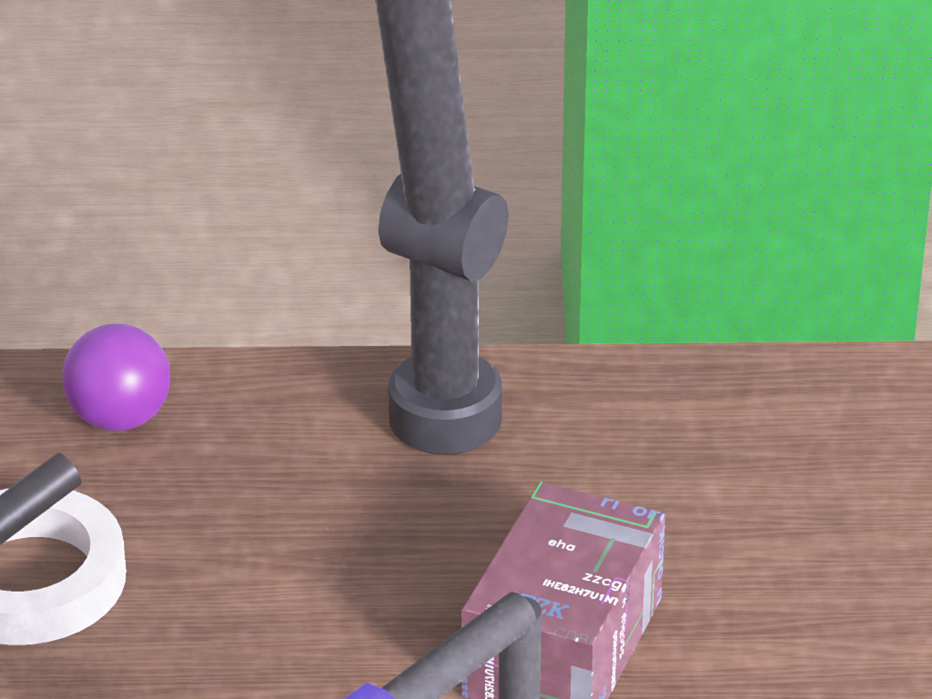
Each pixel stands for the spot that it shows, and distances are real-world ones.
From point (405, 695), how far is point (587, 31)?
1.519 m

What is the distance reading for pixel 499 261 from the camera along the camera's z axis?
3385mm

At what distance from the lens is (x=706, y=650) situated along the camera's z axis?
170.9 cm

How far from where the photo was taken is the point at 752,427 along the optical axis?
1.871m

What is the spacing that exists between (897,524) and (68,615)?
19.52 inches

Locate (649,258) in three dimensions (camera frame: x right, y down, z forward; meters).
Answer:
(0.177, -0.088, 2.884)

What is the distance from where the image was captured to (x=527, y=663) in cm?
134.4

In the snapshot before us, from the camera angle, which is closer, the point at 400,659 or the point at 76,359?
the point at 400,659

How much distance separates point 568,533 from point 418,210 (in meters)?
0.214

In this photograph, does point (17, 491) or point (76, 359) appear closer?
point (17, 491)

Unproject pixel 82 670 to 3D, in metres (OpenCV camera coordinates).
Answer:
(-0.218, 0.182, 1.697)

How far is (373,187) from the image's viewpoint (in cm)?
350.5

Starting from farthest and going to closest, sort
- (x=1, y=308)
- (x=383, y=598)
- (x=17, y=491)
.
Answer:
(x=1, y=308) → (x=383, y=598) → (x=17, y=491)

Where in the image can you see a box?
(575, 588)

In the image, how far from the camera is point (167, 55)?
3.740 meters

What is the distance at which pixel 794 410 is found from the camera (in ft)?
6.185

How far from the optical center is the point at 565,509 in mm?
1706

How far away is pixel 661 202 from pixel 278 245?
0.694 meters
